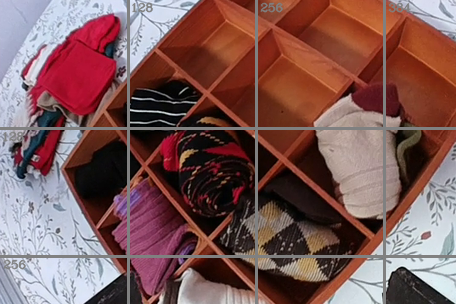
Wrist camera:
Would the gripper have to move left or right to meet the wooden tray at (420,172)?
right
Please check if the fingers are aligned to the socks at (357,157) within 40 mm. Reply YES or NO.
NO
